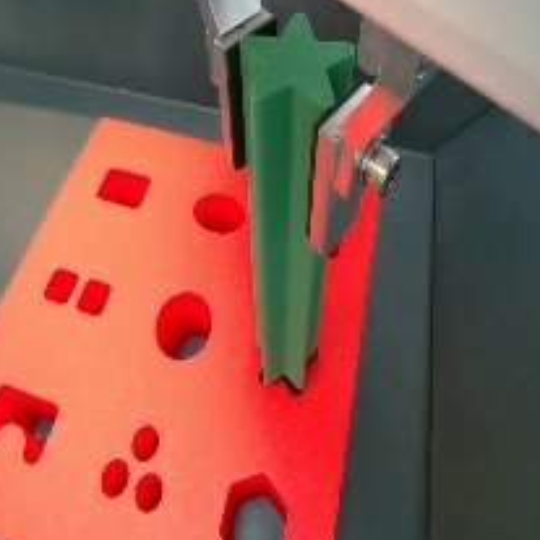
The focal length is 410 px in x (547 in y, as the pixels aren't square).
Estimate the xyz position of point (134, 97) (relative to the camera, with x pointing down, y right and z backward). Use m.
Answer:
(-0.132, -0.139, -0.412)

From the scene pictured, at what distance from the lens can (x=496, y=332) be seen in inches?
10.34

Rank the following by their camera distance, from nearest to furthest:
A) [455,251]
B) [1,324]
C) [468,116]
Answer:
[1,324], [455,251], [468,116]

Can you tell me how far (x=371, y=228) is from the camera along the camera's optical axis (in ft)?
0.936

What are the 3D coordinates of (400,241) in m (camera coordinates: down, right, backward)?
(-0.018, 0.109, -0.341)

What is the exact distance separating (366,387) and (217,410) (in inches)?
4.47

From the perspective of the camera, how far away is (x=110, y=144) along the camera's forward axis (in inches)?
12.63

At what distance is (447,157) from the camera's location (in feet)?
1.184

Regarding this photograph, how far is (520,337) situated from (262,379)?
16.0 cm

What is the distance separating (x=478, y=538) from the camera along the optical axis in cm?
22.5

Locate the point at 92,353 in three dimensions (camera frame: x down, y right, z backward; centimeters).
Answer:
(3.9, -10.9, -25.0)

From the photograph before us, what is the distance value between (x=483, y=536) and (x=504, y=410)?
2.15 inches

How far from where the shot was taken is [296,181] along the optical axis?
13.8cm

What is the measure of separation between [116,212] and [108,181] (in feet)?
0.095

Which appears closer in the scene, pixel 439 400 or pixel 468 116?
pixel 439 400

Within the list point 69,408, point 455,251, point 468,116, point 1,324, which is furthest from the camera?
point 468,116

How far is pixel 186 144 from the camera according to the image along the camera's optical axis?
1.051 ft

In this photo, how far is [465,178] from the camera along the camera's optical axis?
1.099ft

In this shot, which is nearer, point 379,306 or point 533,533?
point 533,533

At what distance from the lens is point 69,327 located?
10.11 inches

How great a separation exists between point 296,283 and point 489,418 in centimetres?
15.5

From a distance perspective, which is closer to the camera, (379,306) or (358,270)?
(358,270)

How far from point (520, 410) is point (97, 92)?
421mm
